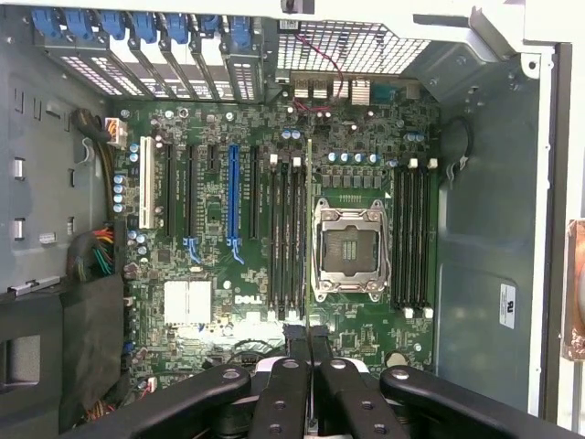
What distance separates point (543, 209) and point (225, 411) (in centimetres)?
22.0

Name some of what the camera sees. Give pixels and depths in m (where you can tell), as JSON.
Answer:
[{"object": "motherboard", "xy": [205, 302], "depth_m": 0.346}, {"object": "CPU socket", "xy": [353, 247], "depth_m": 0.359}, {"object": "ram", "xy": [309, 230]}]

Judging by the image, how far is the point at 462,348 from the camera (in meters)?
0.319

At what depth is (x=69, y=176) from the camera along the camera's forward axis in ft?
0.929

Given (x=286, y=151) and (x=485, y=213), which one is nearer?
(x=485, y=213)

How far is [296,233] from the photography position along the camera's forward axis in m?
0.356

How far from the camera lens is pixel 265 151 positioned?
0.353 metres

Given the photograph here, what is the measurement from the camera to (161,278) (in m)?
0.350

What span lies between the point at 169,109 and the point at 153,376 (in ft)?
0.861

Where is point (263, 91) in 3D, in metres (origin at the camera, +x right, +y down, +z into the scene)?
(-0.025, -0.120, 0.325)

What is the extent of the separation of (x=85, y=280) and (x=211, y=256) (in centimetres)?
11.1

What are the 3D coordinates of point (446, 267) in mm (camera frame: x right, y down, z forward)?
(152, 43, 353)

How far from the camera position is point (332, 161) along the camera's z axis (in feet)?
1.166

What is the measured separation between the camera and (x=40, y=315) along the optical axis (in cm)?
22.2

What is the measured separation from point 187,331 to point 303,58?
0.273 meters

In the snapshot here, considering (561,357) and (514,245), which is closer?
(561,357)

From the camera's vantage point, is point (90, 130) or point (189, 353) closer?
point (90, 130)

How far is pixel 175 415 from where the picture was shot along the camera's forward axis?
81mm
